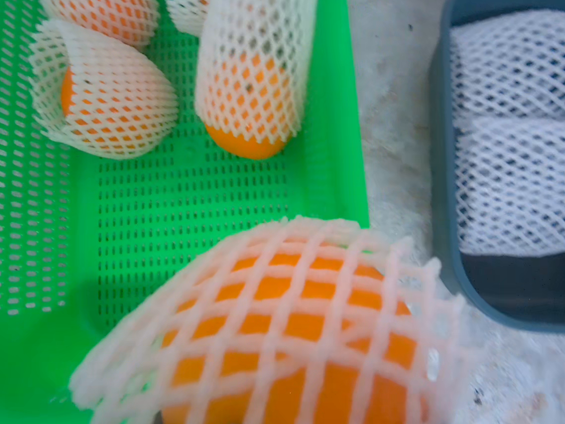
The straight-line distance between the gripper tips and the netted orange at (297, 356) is 3.4 centimetres.
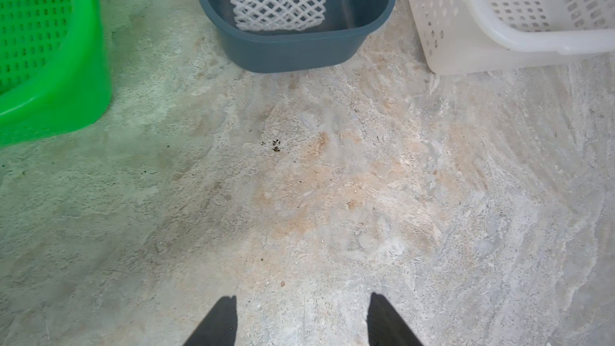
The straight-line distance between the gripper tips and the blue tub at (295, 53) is 17.8 centimetres.
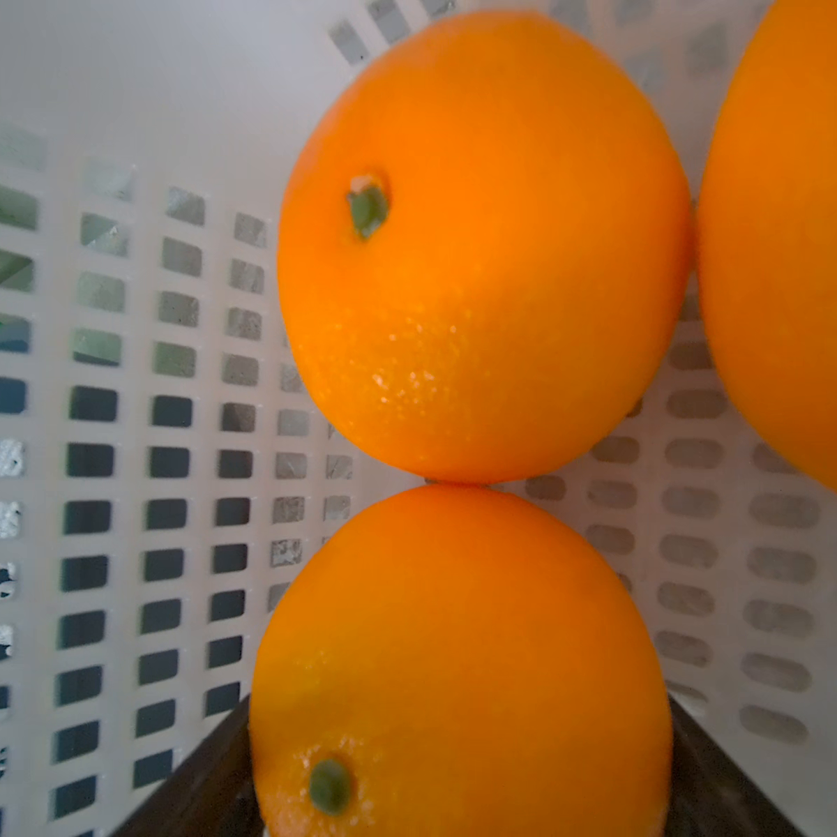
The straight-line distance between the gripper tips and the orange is 4.3 centimetres.
